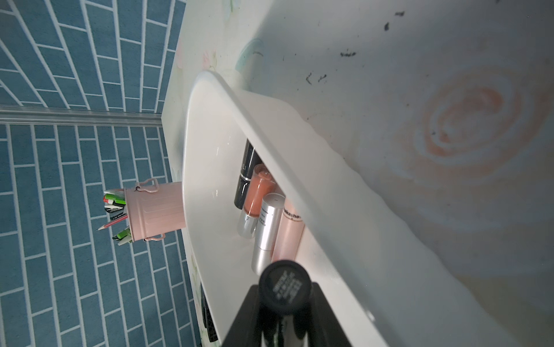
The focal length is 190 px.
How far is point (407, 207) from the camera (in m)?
0.098
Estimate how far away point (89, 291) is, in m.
0.525
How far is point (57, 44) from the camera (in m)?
0.372
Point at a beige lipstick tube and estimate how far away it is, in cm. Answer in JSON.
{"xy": [291, 224], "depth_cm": 14.5}
